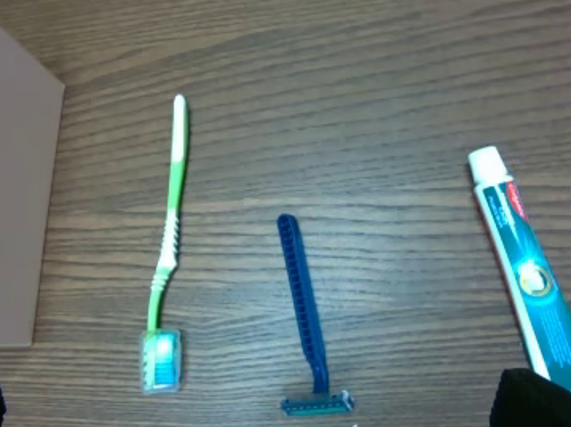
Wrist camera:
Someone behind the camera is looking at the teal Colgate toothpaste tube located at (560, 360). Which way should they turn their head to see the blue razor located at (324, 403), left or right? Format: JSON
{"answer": "left"}
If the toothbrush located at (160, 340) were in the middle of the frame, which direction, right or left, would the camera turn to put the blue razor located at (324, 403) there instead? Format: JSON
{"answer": "right"}
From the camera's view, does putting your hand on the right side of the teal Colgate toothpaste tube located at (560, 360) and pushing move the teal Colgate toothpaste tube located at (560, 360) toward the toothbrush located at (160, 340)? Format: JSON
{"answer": "yes"}
